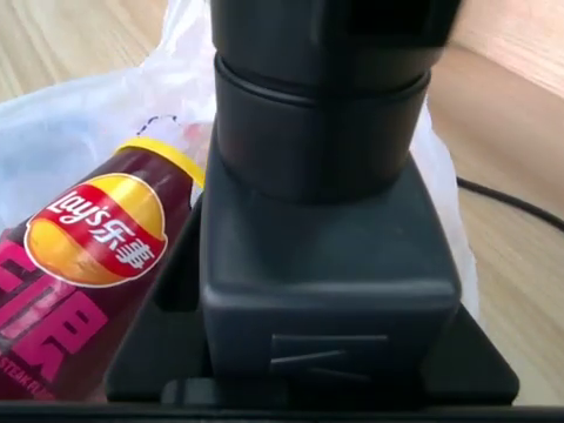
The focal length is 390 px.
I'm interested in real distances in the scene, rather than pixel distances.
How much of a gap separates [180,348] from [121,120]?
0.588 feet

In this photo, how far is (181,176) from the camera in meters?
0.177

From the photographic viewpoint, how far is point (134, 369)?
69 mm

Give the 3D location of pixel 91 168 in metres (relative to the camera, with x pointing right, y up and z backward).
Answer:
(-0.106, 0.024, -0.209)

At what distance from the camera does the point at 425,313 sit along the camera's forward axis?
0.058 metres

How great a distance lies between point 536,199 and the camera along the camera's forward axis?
302mm

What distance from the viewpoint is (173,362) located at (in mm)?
72

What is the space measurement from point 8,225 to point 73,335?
3.53 inches

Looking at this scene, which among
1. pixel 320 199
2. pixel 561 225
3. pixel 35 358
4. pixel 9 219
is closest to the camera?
pixel 320 199

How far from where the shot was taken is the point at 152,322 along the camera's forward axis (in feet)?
0.252

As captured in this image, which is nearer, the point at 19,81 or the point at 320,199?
the point at 320,199

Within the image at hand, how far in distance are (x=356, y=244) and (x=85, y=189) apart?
135mm

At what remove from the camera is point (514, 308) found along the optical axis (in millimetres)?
233

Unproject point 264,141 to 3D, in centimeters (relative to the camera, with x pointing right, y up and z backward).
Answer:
(-0.3, 1.1, -5.9)

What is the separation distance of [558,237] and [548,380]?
0.374 ft

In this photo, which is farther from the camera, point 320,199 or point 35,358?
point 35,358

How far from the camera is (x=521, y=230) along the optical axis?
10.92 inches
